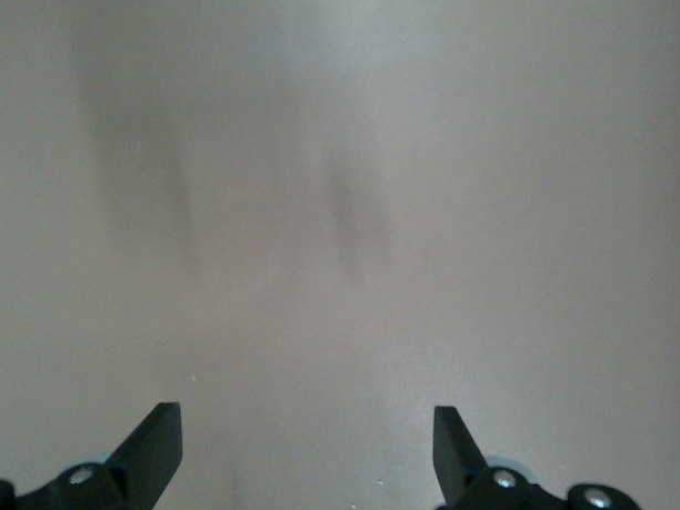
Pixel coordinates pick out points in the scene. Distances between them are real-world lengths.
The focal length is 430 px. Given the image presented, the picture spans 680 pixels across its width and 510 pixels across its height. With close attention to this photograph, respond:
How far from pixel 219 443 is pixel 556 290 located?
0.223 m

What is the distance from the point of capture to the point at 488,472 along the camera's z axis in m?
0.107

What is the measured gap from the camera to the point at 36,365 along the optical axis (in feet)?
0.843

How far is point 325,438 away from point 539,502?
0.177 metres

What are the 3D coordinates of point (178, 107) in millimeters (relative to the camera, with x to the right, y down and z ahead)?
(-94, -86, 248)

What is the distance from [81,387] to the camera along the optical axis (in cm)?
25.8

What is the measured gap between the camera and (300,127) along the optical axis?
249 mm

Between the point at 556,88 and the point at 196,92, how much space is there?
208mm

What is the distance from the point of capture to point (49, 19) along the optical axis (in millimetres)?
246

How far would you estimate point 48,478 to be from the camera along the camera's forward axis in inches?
10.27

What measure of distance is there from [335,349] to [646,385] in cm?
19.0

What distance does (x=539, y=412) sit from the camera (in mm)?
259

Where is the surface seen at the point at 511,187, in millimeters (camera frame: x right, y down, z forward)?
(100, -40, 251)

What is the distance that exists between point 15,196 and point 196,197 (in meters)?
0.108

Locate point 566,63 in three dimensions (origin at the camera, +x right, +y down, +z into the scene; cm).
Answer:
(13.0, -11.0, 24.6)

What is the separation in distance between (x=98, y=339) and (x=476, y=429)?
235 mm

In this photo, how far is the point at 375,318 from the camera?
25.5 cm

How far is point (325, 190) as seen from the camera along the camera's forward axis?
9.89 inches
